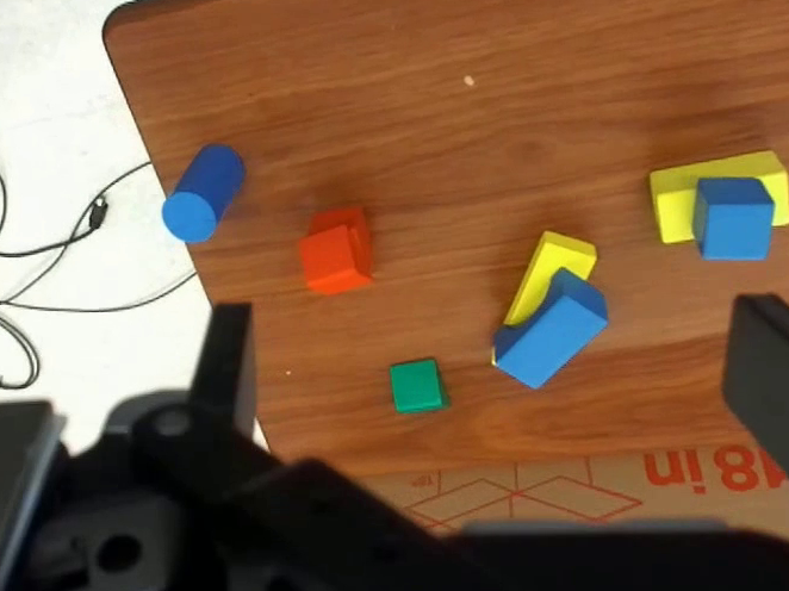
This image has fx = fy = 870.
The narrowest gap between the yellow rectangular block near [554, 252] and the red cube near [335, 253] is 8.3 centimetres.
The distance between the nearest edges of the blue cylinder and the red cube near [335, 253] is 4.5 centimetres.
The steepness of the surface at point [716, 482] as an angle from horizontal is 86 deg.
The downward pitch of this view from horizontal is 54 deg.
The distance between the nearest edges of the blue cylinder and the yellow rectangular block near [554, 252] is 16.4 centimetres.
